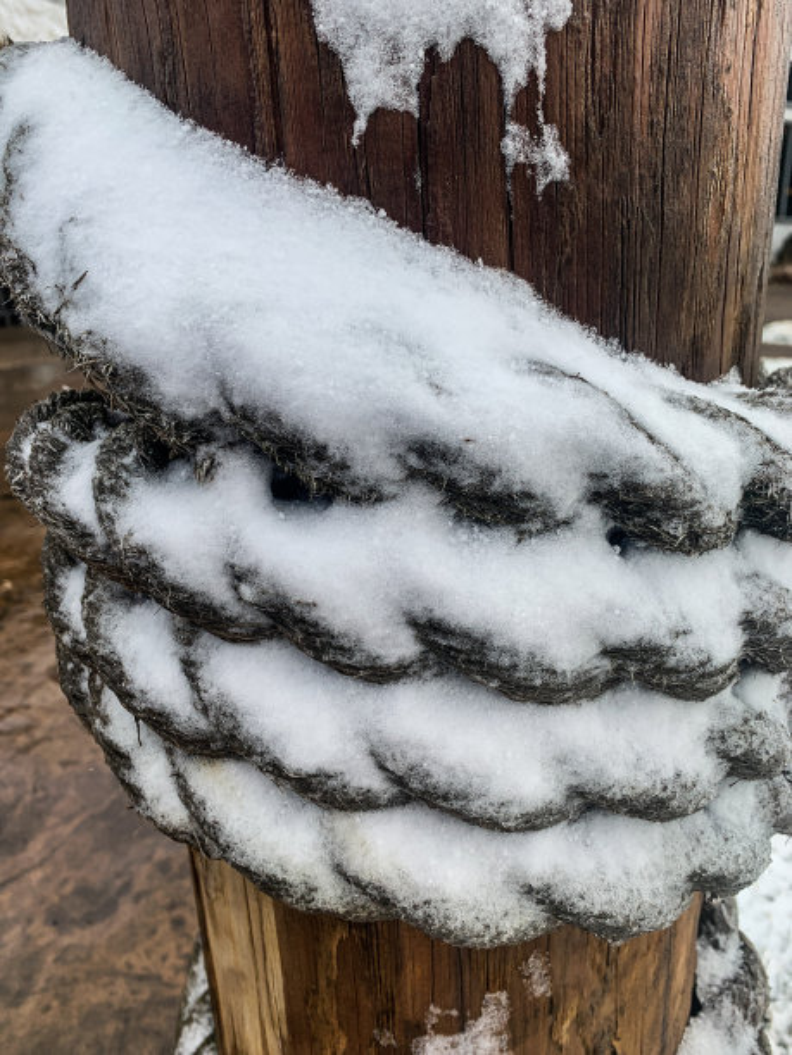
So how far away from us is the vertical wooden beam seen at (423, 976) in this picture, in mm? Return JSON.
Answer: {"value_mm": 683}
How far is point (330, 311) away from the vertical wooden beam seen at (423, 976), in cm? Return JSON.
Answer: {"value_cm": 32.5}
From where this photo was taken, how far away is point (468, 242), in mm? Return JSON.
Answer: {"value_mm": 610}
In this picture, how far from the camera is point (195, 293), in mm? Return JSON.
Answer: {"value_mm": 593}
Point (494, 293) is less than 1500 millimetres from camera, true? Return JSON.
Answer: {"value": true}
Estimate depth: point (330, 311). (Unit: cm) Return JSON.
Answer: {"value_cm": 58.9}
